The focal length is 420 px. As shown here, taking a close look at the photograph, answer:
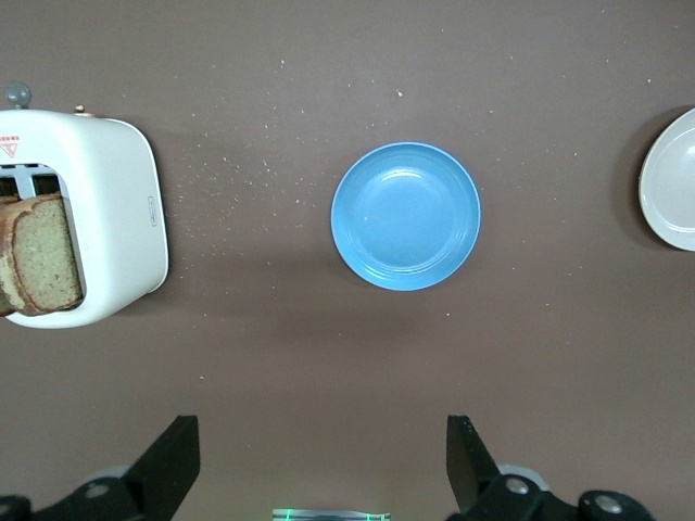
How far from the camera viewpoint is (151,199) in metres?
0.530

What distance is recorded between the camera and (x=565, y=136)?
55.9 cm

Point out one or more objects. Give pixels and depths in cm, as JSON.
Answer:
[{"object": "white toaster", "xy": [114, 216], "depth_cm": 44.6}, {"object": "blue plate", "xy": [406, 214], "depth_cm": 57.5}]

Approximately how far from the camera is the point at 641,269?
60.4cm

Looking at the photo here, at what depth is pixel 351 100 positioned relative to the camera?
54.5cm

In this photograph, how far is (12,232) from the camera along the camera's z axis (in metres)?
0.351

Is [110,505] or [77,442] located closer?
[110,505]

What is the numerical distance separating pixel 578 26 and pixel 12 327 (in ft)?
2.890

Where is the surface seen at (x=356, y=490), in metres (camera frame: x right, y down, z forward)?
(0.009, 0.371, 0.690)

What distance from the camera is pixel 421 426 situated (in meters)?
0.661

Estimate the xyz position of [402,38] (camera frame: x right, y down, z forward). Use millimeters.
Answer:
(65, -286, 528)

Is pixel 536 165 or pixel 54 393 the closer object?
pixel 536 165

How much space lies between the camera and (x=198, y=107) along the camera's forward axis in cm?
54.4

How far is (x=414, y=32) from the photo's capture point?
52.6cm

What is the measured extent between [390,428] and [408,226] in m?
0.322

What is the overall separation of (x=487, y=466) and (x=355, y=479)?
64.1 cm

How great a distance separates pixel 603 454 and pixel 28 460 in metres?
0.925

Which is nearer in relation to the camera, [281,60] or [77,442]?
[281,60]
